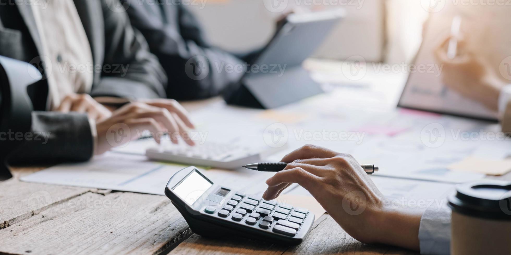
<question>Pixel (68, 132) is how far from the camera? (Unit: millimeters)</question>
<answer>925</answer>
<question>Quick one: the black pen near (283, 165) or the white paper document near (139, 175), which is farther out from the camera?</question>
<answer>white paper document</answer>
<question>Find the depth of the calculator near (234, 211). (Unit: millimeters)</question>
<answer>702</answer>
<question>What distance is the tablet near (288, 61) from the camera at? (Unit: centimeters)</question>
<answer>138.0</answer>
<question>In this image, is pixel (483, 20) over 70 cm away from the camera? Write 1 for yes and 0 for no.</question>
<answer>1</answer>
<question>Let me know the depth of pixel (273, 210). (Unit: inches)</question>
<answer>28.2</answer>
